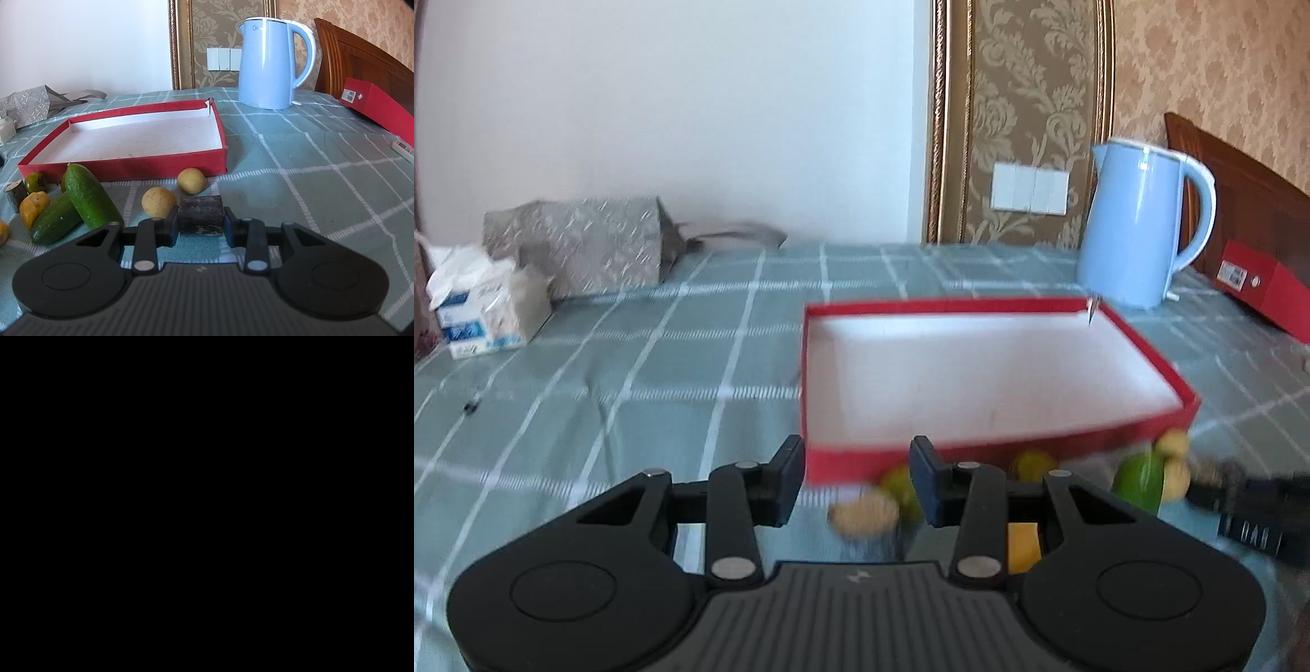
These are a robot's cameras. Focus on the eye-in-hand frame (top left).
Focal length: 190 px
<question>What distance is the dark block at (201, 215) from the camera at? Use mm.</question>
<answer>124mm</answer>
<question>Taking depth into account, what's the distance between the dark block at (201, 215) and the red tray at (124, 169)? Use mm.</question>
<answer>124mm</answer>
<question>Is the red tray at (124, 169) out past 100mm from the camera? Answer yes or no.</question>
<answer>yes</answer>
